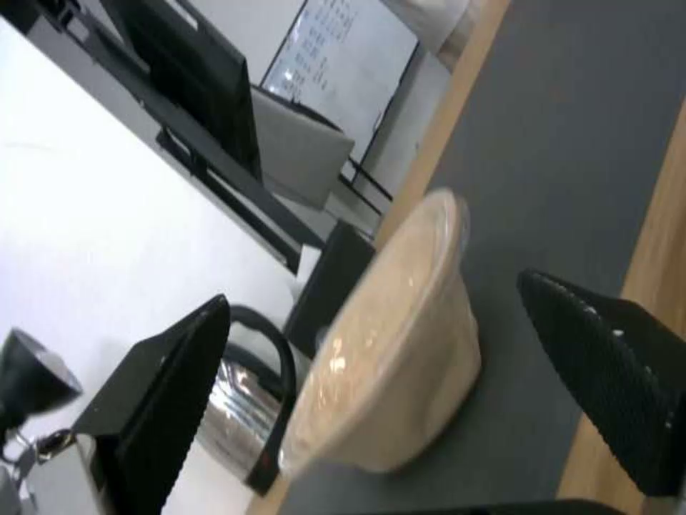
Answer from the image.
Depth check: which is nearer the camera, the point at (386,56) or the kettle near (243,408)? the kettle near (243,408)
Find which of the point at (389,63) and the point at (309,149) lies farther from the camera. the point at (389,63)
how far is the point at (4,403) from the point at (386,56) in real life 3.1 m
